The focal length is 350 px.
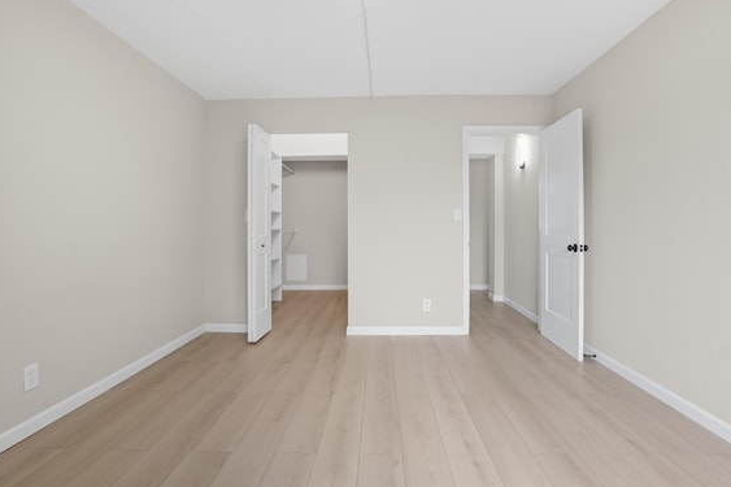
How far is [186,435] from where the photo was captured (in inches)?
69.5

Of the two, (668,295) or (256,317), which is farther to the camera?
(256,317)

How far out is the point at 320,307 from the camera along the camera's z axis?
192 inches

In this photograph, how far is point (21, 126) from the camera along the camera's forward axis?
175cm

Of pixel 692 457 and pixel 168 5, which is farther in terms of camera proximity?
pixel 168 5

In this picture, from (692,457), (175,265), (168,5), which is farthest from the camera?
(175,265)

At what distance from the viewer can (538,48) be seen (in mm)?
2596

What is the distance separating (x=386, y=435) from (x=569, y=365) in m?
1.73

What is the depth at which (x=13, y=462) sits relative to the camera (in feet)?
5.11

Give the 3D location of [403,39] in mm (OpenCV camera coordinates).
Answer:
(264, -1427, 2466)

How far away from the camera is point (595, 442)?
170 cm

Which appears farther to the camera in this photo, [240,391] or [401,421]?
[240,391]

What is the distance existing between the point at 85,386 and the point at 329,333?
198 cm

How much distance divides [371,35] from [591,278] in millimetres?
2521

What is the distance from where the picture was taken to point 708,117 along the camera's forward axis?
1840mm

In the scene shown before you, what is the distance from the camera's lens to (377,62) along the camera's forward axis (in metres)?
2.81

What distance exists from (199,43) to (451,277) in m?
2.89

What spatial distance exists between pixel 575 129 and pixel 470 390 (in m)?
2.16

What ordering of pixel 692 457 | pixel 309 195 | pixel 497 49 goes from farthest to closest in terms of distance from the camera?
pixel 309 195, pixel 497 49, pixel 692 457

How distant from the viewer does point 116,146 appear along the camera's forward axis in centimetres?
240

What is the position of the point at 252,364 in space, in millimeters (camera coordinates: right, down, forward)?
(-876, 937, 2746)

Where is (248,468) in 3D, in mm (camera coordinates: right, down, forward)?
(-498, 957, 1509)

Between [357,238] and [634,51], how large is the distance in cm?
255
